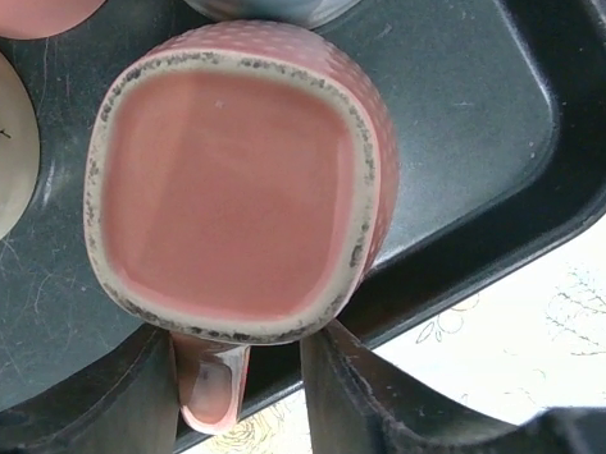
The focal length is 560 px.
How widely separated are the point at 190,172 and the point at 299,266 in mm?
26

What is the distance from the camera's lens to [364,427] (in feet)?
0.227

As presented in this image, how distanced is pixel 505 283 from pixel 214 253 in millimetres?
137

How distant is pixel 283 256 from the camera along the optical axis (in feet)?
0.333

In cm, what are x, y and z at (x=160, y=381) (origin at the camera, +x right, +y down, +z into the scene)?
(-2.8, 3.1, 10.6)

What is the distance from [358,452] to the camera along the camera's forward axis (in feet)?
0.228

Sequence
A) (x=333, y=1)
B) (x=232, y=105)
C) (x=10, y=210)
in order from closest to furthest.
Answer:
(x=232, y=105), (x=333, y=1), (x=10, y=210)

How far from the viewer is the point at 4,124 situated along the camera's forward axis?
0.554 feet

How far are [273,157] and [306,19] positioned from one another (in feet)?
0.237

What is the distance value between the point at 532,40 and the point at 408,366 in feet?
0.393

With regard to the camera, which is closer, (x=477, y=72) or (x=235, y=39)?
(x=235, y=39)

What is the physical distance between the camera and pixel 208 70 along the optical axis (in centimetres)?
9.7

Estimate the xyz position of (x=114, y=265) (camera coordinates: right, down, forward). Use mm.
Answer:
(-36, 7, 103)

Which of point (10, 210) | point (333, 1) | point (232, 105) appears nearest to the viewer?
point (232, 105)

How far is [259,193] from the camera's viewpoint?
10.0 centimetres

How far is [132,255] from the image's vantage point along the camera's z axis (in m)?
0.103

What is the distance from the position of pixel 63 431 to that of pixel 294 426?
6.42 inches

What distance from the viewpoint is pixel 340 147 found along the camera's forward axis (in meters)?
0.098

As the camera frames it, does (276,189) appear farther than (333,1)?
No

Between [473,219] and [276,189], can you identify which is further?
[473,219]

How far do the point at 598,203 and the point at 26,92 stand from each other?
19.0 centimetres

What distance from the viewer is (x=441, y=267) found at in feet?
0.624

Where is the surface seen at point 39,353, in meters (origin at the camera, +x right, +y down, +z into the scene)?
(-0.104, 0.050, 0.207)
